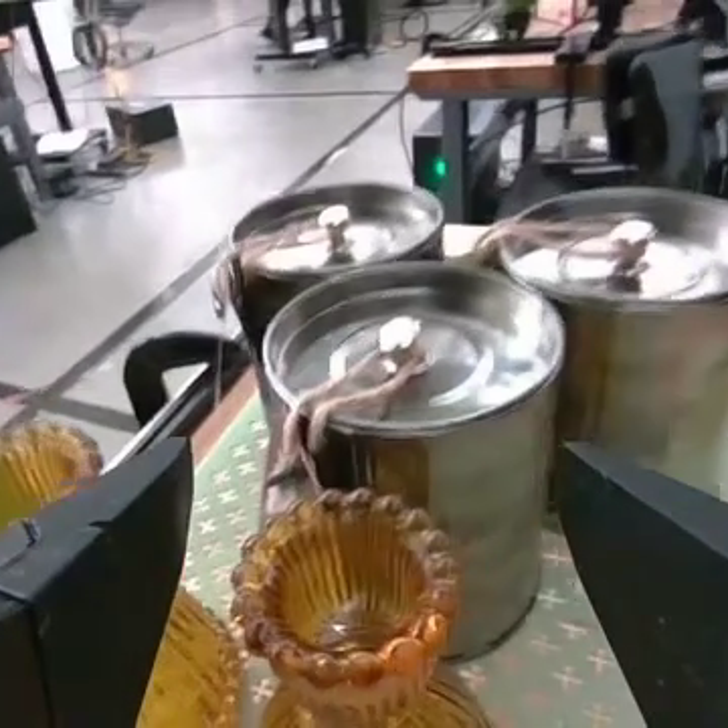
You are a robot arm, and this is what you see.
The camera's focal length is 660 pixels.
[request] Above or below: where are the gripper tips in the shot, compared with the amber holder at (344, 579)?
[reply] above
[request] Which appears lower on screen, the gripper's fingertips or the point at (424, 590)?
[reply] the point at (424, 590)
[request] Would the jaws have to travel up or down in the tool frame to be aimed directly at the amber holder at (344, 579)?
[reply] down
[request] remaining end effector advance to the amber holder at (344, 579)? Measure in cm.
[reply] 0.5
